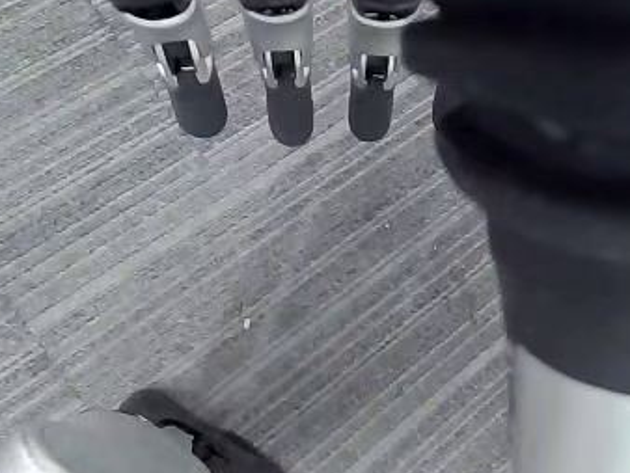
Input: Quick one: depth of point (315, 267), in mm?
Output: Roughly 574 mm.
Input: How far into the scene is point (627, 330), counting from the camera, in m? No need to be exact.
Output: Depth: 0.06 m.
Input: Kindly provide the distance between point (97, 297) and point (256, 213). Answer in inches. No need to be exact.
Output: About 6 in apart.
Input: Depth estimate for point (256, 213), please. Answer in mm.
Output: It's roughly 571 mm from the lens.
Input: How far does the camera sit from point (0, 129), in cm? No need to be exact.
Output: Somewhere near 56 cm.
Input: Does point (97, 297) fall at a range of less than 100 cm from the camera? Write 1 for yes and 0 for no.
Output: 1
